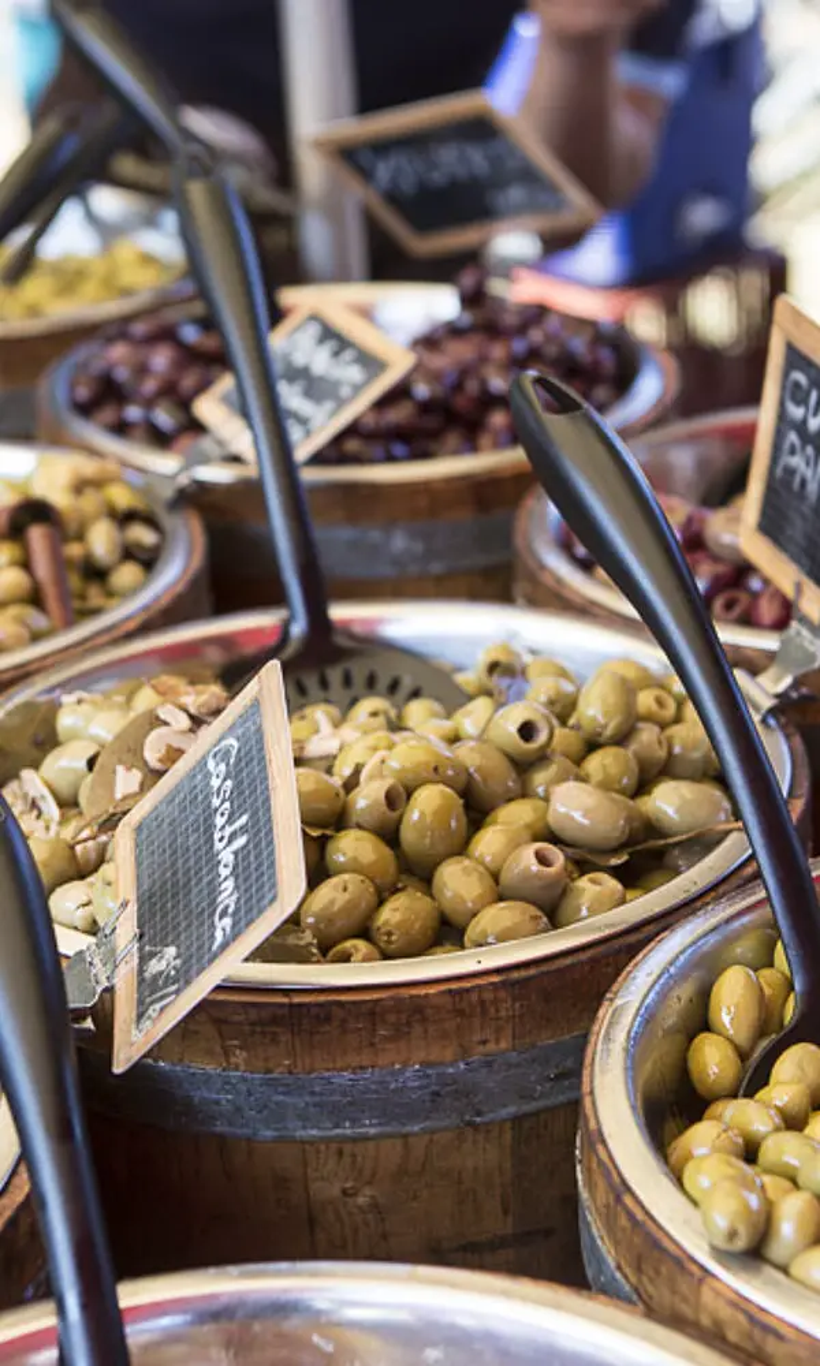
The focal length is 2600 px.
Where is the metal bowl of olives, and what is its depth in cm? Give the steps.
Position in the image: (696, 507)
Opposite edges: (515, 564), (731, 515)
Apparent size = √((731 − 515)² + (564 − 515)²) = 221 px
Real size ≈ 9.7 cm
Distance = focal length × real size ÷ apparent size = 2600 × 9.7 ÷ 221 = 114.1 cm
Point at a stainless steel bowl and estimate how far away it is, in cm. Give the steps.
Position in the image: (401, 323)
Opposite edges: (56, 415), (668, 361)
Apparent size = √((668 − 56)² + (415 − 361)²) = 614 px
Real size ≈ 32.0 cm
Distance = focal length × real size ÷ apparent size = 2600 × 32.0 ÷ 614 = 135.5 cm
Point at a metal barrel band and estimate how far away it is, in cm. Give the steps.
Position in the image: (342, 1096)
Opposite edges: (88, 1100), (580, 1088)
Apparent size = √((580 − 88)² + (1100 − 1088)²) = 492 px
Real size ≈ 16.0 cm
Distance = focal length × real size ÷ apparent size = 2600 × 16.0 ÷ 492 = 84.6 cm
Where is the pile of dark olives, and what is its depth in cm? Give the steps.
Position in the image: (391, 428)
Opposite edges: (71, 391), (629, 370)
Apparent size = √((629 − 71)² + (391 − 370)²) = 558 px
Real size ≈ 28.8 cm
Distance = focal length × real size ÷ apparent size = 2600 × 28.8 ÷ 558 = 134.2 cm
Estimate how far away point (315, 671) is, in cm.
103.8
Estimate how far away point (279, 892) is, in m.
0.771
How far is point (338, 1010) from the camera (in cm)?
83.2
